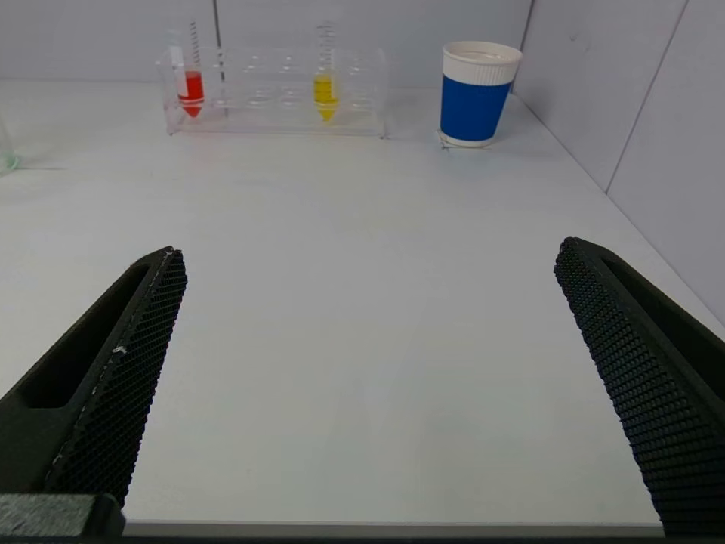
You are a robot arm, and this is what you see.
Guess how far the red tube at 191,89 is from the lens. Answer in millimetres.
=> Estimated at 511 millimetres.
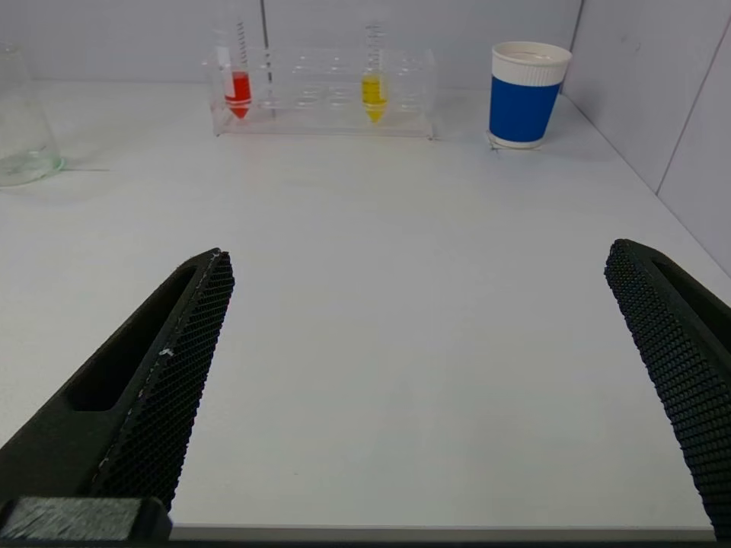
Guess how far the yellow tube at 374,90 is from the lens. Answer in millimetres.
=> Estimated at 519 millimetres.
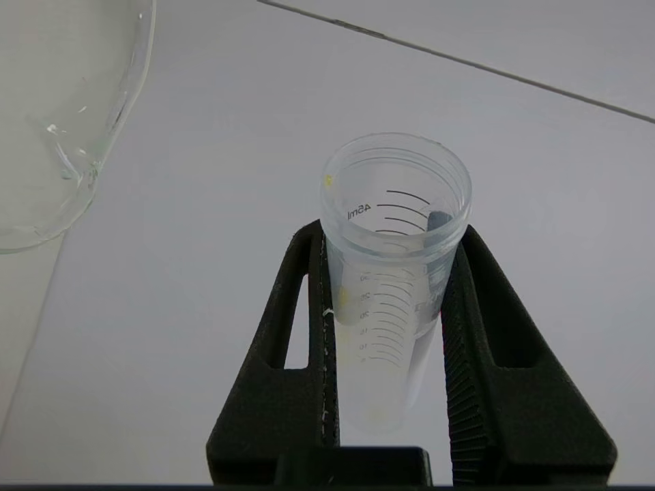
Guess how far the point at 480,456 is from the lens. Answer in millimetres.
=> Estimated at 99 millimetres.
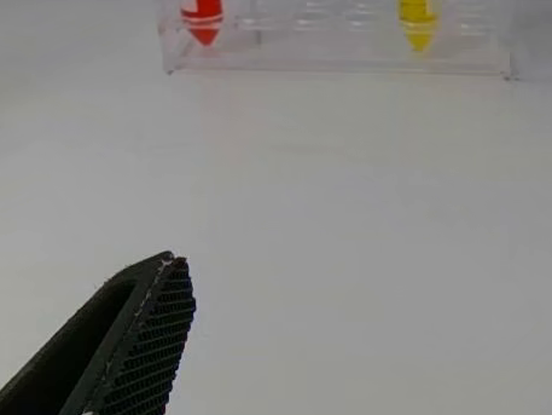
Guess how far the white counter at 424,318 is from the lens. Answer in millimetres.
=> Estimated at 327 millimetres.
